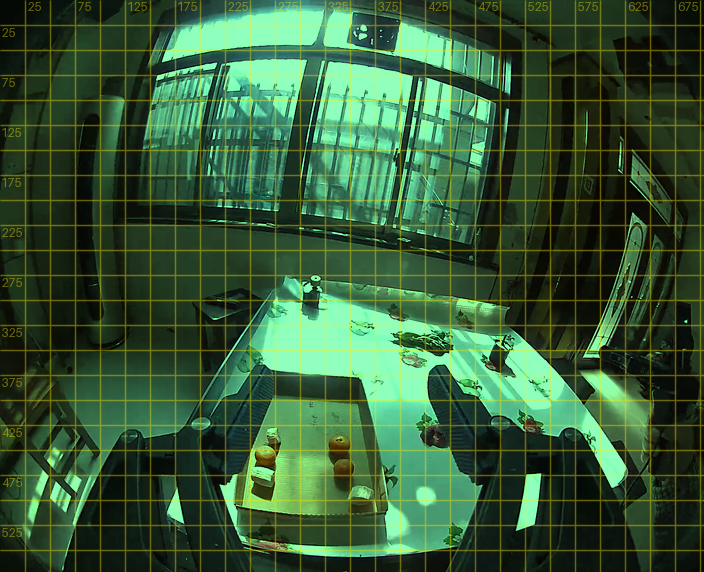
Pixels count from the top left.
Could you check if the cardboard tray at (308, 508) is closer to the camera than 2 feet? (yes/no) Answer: Yes.
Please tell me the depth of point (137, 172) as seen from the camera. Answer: The camera is separated from point (137, 172) by 4 feet.
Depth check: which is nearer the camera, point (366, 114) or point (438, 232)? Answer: Of point (366, 114) and point (438, 232), nearest the camera position is point (366, 114).
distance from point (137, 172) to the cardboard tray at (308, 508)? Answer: Measured point to point, point (137, 172) and the cardboard tray at (308, 508) are 7 feet apart.
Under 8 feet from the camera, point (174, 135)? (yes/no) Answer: Yes.
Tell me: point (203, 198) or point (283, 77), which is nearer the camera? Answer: Between point (283, 77) and point (203, 198), the nearer to the camera turns out to be point (283, 77).
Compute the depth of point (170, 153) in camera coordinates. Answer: Relative to the camera, point (170, 153) sits at a depth of 4 feet.
